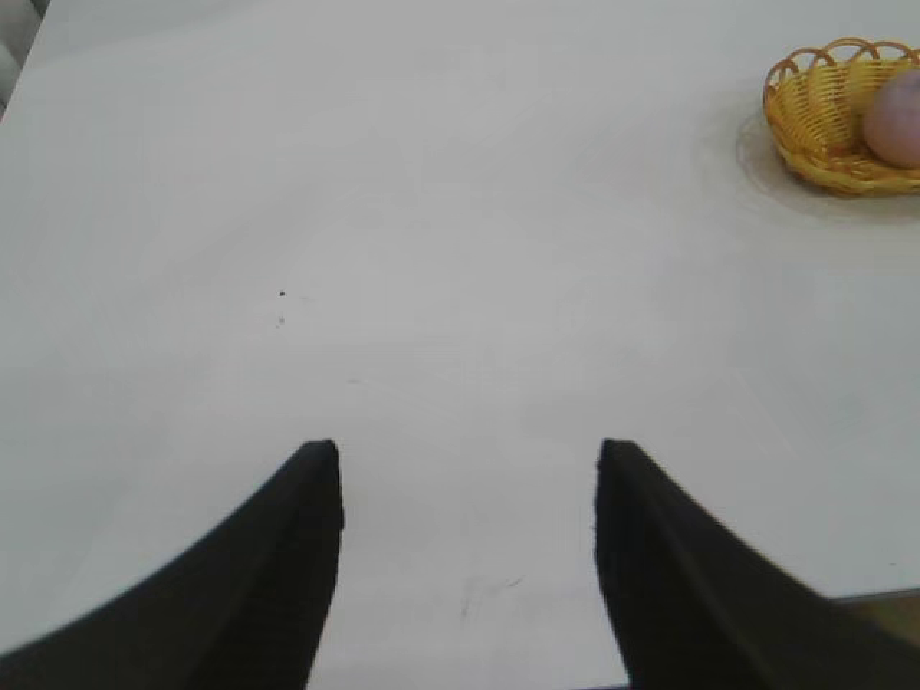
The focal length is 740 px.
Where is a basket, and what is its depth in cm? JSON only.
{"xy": [812, 122], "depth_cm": 47.4}
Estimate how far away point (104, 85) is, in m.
0.554
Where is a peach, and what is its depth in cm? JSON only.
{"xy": [897, 120], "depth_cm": 43.1}
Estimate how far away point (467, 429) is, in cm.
37.5
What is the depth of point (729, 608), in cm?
7.5
